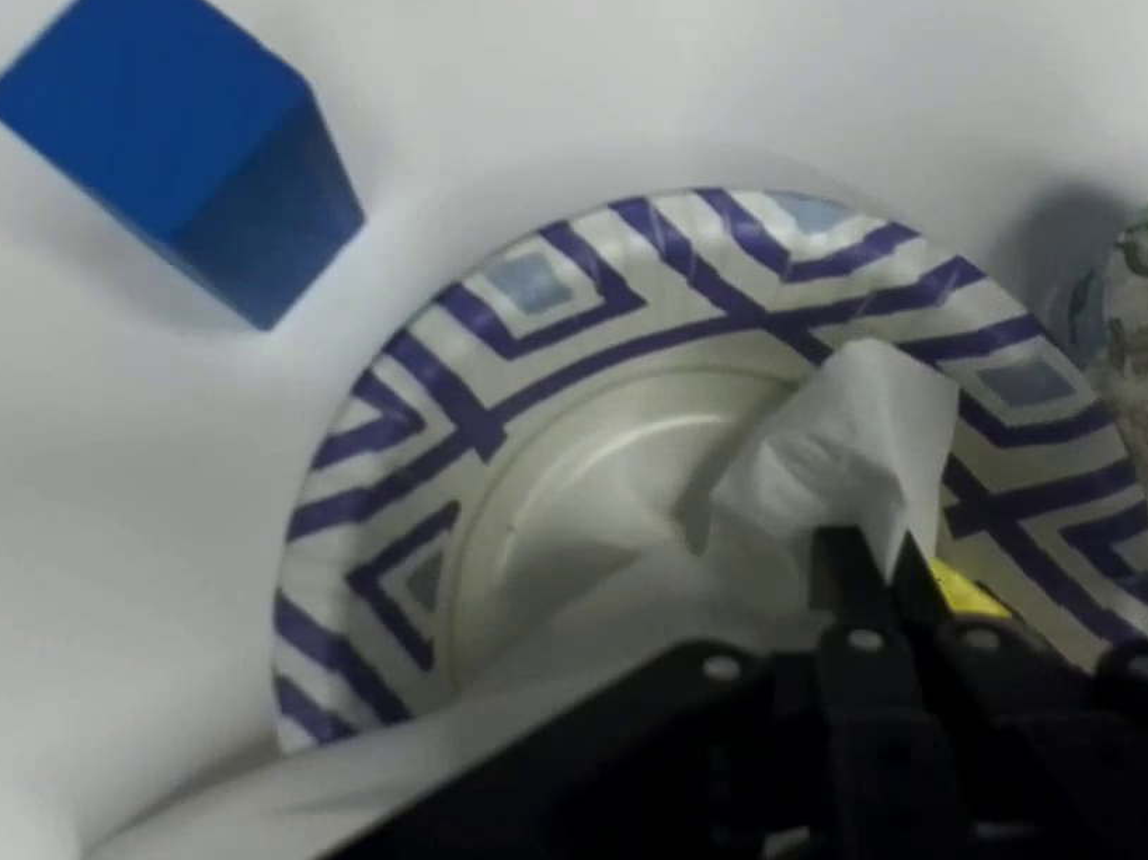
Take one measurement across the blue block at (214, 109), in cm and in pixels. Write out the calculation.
Real size ~ 3.2 cm
Opposite edges: (120, 222), (266, 48)
Apparent size = sqrt((266 - 120)**2 + (222 - 48)**2) = 227 px
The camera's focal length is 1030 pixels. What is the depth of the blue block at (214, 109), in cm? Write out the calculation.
Distance = focal length * real size / apparent size = 1030 * 3.2 / 227 = 14.5 cm
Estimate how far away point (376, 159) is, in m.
0.21
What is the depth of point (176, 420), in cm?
20.0
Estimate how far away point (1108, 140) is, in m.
0.23
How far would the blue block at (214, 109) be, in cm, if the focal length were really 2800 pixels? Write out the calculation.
Distance = focal length * real size / apparent size = 2800 * 3.2 / 227 = 39.5 cm
